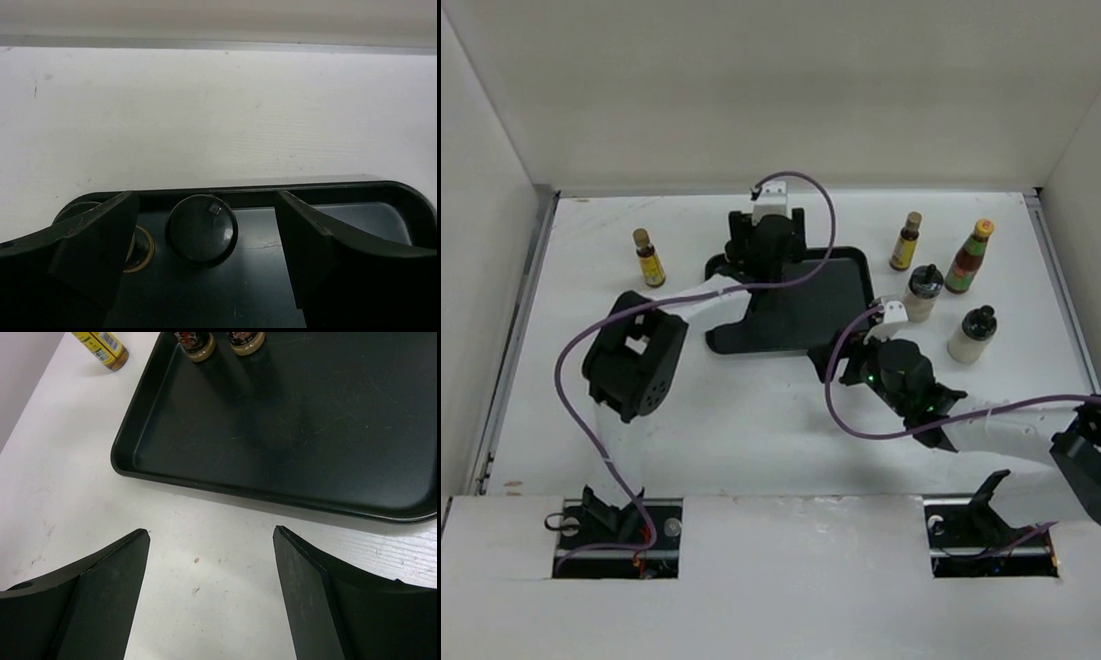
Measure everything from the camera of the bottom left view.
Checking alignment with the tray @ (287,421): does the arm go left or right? right
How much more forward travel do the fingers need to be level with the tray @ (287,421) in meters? 0.143
